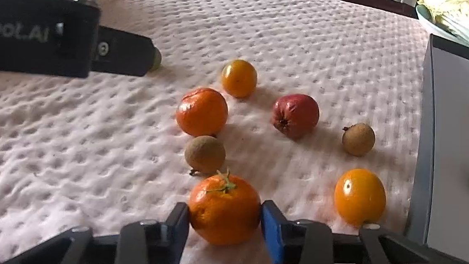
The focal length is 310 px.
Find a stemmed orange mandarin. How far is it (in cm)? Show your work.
Location: (224, 208)
Endpoints: (196, 184), (252, 234)
Size in pixels = sqrt((252 - 196)^2 + (234 - 184)^2) = 75 px
Actual size ≈ 3.5 cm
Depth = focal length * actual size / size in pixels = 310 * 3.5 / 75 = 14.5 cm
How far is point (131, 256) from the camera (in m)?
0.073
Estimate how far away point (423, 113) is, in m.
0.238
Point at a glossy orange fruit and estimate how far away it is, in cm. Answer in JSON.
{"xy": [359, 196], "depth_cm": 16.1}
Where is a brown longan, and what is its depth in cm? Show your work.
Location: (204, 154)
Endpoints: (185, 160), (225, 150)
Size in pixels = sqrt((225 - 185)^2 + (160 - 150)^2) = 41 px
Actual size ≈ 2.7 cm
Depth = focal length * actual size / size in pixels = 310 * 2.7 / 41 = 20.4 cm
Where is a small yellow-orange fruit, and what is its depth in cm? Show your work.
Location: (238, 78)
Endpoints: (223, 68), (255, 89)
Size in pixels = sqrt((255 - 223)^2 + (89 - 68)^2) = 38 px
Actual size ≈ 3.3 cm
Depth = focal length * actual size / size in pixels = 310 * 3.3 / 38 = 26.9 cm
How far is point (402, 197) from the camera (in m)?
0.184
